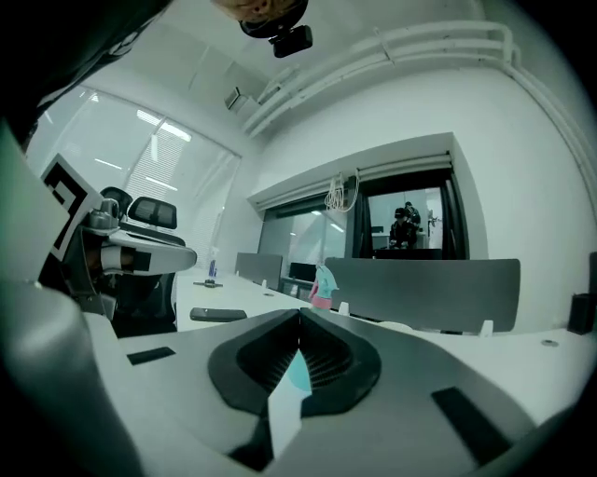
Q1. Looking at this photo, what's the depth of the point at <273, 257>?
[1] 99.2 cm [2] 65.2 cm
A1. 1

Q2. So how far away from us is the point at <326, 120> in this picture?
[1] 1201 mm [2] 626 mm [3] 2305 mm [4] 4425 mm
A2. 1

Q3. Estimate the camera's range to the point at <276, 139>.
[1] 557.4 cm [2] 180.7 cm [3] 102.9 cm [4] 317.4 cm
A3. 2

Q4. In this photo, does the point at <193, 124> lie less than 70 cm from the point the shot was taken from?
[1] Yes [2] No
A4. 2

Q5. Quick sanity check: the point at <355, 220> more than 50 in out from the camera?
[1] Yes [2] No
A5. 2

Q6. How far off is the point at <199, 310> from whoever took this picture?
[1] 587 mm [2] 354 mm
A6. 2

